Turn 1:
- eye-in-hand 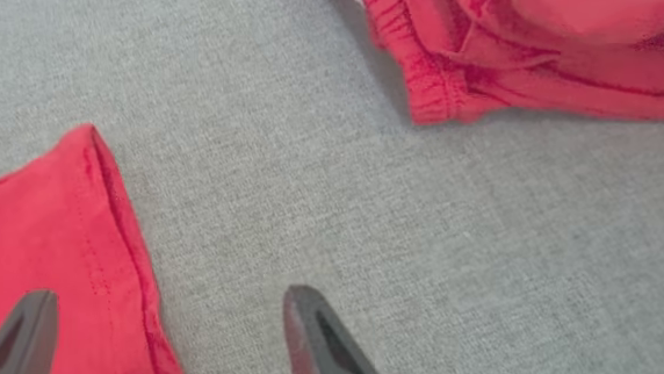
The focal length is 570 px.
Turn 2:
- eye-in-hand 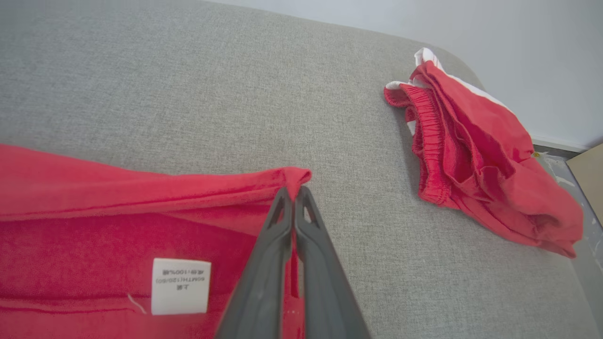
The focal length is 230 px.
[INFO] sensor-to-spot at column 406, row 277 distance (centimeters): 15.9
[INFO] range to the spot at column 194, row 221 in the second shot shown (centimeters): 14.0
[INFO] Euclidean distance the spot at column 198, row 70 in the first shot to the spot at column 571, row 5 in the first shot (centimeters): 14.1
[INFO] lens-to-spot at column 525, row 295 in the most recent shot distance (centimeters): 17.5
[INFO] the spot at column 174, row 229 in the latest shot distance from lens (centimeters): 13.8
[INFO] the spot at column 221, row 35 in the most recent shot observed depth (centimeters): 23.9
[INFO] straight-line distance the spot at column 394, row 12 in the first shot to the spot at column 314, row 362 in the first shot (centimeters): 17.2
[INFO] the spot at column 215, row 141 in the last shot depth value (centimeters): 17.2
